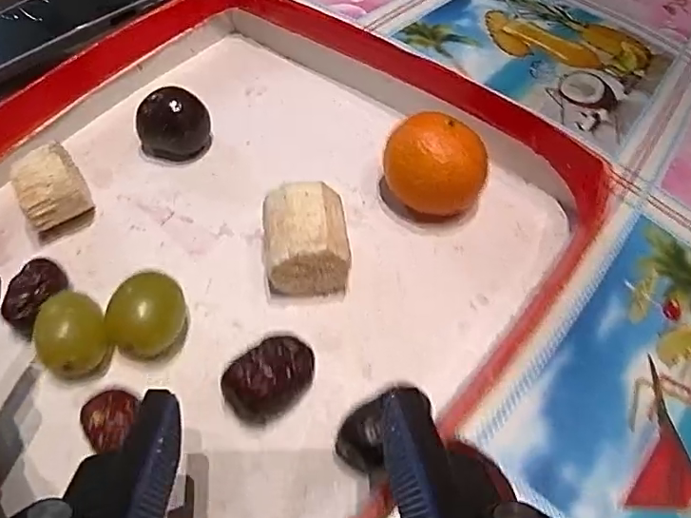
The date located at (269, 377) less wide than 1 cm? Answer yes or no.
no
